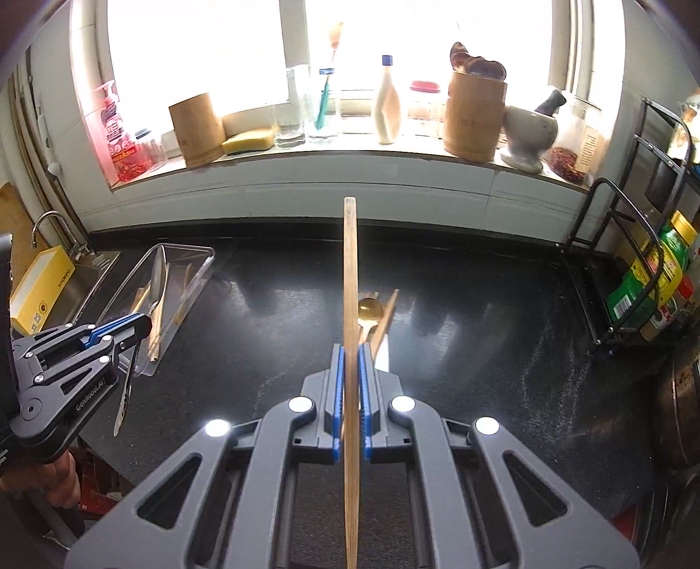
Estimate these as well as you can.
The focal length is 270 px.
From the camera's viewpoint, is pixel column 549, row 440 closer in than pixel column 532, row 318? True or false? true
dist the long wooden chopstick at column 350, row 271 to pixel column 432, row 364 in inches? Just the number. 9.7
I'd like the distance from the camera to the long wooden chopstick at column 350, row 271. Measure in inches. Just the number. 5.4
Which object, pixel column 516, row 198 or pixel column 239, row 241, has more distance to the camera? pixel column 239, row 241
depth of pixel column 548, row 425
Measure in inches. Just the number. 9.9
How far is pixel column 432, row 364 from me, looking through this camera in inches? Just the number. 13.0
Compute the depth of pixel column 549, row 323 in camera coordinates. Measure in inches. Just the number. 13.9
